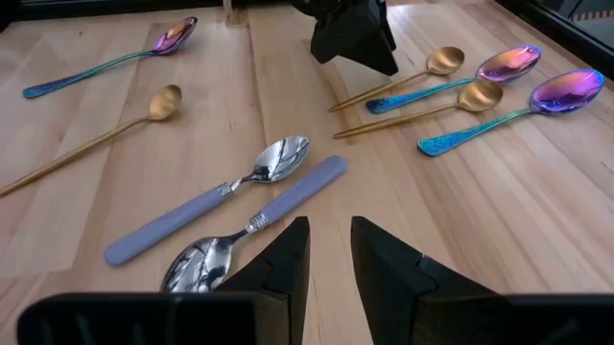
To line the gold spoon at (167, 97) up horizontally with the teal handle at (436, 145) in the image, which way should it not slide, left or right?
left
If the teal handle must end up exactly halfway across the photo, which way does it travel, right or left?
left
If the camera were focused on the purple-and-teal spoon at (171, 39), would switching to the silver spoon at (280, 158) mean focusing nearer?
yes
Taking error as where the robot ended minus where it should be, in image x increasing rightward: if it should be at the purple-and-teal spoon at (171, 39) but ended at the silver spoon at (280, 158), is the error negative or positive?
positive
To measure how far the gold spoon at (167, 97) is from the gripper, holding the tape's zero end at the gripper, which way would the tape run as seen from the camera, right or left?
left
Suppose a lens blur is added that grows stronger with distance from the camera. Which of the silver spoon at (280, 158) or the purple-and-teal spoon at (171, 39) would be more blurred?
the purple-and-teal spoon
